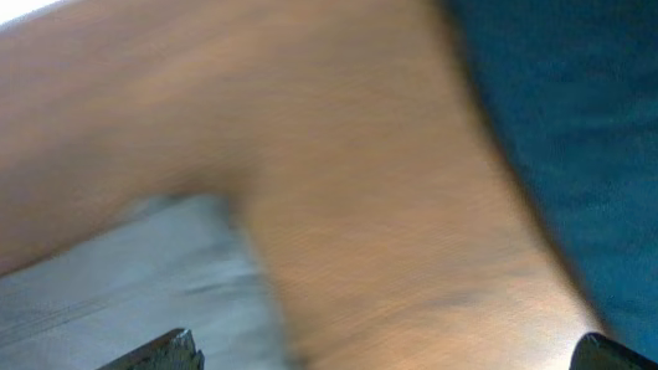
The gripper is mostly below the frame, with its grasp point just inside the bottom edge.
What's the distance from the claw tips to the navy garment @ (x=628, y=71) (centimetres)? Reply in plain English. From the end effector fingertips to the navy garment @ (x=628, y=71) it is 32.4 cm.
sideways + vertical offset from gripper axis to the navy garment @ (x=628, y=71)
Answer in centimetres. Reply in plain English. The sideways and vertical offset from the gripper's axis to the navy garment @ (x=628, y=71) is 19.1 cm right and 3.6 cm up.
